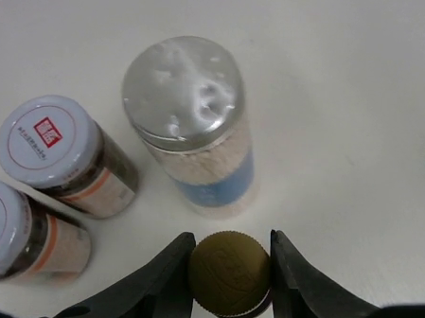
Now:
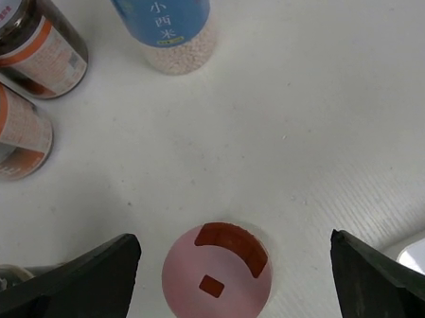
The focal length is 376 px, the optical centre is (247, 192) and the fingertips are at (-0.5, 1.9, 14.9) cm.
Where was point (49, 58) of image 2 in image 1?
[102, 196]
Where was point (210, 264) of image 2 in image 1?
out of view
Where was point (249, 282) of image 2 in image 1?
out of view
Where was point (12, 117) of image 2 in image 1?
[57, 249]
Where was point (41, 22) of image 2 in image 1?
[103, 171]
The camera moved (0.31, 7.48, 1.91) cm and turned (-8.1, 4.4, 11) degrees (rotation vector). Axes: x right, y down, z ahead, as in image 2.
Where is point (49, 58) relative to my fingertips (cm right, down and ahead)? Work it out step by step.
Match in image 1: (102, 196)
Lens distortion: small
Corrected for the turn = (102, 196) rotated by (8.1, -4.4, -11) degrees = (66, 174)
Disparity in y = 174 - 58 = 116 px
Pixels from centre = 174 - 192 = -18 px
Depth = (focal length · move down - pixels from centre · move ahead) / disparity = (376 · 7.48 - (-18) · 1.91) / 116 = (2812.48 - (-34.38)) / 116 = 2846.86 / 116 = 24.5 cm
Right of the camera = (x - centre x) · depth / focal length = (49 - 247) · 24.5 / 376 = -12.9 cm
Down from the camera = (y - centre y) · depth / focal length = (58 - 192) · 24.5 / 376 = -8.7 cm
From the fingertips = (right, down, depth) - fingertips = (-12.9, -8.7, 24.5) - (-0.5, 1.9, 14.9) = (-12.4, -10.6, 9.6) cm
Between the fingers? no
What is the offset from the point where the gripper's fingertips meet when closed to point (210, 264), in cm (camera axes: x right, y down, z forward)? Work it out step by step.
Match in image 1: out of view, so can't triangulate
Estimated depth ≈ 14.6 cm
Right of the camera = (x - centre x) · depth / focal length = (210 - 247) · 14.6 / 376 = -1.4 cm
Down from the camera = (y - centre y) · depth / focal length = (264 - 192) · 14.6 / 376 = 2.8 cm
From the fingertips = (right, down, depth) - fingertips = (-1.4, 2.8, 14.6) - (-0.5, 1.9, 14.9) = (-0.9, 0.9, -0.3) cm
Between the fingers? yes
